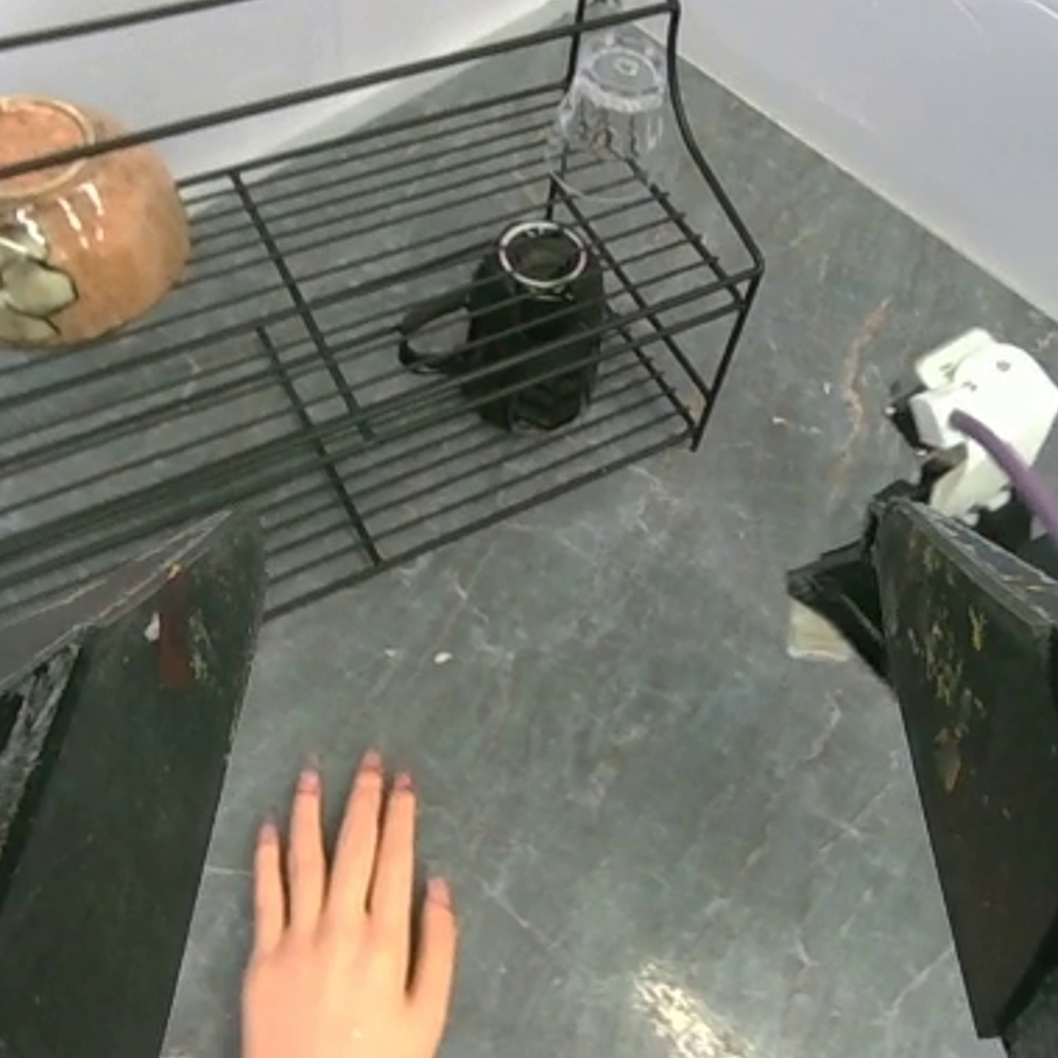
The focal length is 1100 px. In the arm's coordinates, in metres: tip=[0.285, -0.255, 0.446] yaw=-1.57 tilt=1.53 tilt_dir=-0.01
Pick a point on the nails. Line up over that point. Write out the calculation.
Nails: pixel (369, 766)
Going straight down, the gripper lands at: (460, 1020)
Offset right in the image ≈ -0.052 m
Offset up in the image ≈ 0.109 m
Image right, in the arm's axes = (cos(yaw), sin(yaw)) = (cos(-1.57), sin(-1.57)) = (0.001, -1.000)
Image up, in the arm's axes = (-sin(yaw), cos(yaw)) = (1.000, 0.001)
Move = offset right * image right + offset up * image up = -0.052 * (0.001, -1.000) + 0.109 * (1.000, 0.001) = (0.109, 0.052) m
Goal = tip + move = (0.285, -0.255) + (0.109, 0.052) = (0.394, -0.203) m
Distance to move = sqrt(0.109^2 + 0.052^2) = 0.121 m
Lined up before the move (within 0.02 m)? 0.121 >= 0.02, so no
